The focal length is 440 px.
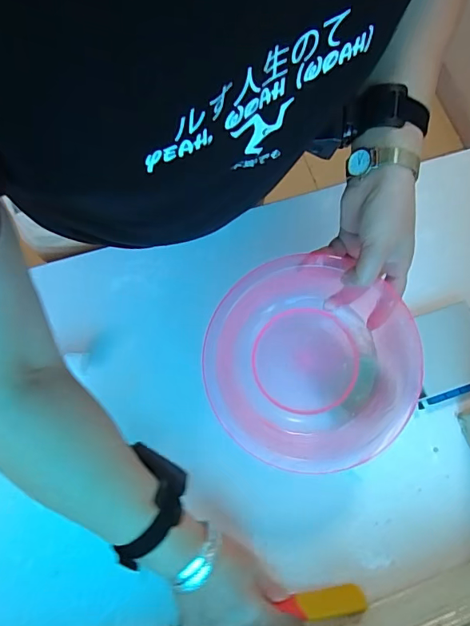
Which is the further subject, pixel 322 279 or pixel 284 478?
pixel 284 478

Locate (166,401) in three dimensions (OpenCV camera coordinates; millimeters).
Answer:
(-84, 108, 546)

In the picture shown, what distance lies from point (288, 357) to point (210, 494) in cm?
18.8

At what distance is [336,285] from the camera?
46.3cm

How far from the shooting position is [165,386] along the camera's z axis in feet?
1.810

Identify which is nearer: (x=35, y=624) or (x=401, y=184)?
(x=401, y=184)

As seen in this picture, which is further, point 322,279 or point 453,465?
point 453,465

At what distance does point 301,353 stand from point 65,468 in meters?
0.263

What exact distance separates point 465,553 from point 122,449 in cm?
41.7

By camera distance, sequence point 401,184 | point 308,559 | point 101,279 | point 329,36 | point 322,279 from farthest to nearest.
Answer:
point 101,279, point 308,559, point 322,279, point 401,184, point 329,36

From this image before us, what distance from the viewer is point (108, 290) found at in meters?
0.570

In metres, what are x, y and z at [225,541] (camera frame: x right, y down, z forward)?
(-0.010, 0.218, 0.424)

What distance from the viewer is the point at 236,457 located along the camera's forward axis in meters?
0.537

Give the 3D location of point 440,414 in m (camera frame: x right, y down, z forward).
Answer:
(0.257, 0.126, 0.555)

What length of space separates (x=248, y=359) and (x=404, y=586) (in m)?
0.315

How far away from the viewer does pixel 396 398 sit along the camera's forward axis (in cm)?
42.2

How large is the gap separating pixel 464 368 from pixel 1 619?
0.598 m

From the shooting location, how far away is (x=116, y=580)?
0.482 m

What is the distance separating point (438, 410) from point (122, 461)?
39.6cm

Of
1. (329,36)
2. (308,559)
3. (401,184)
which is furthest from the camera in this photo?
(308,559)

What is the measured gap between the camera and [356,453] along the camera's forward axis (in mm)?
420

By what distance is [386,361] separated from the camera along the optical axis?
44.5 centimetres

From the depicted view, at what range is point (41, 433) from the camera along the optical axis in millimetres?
307
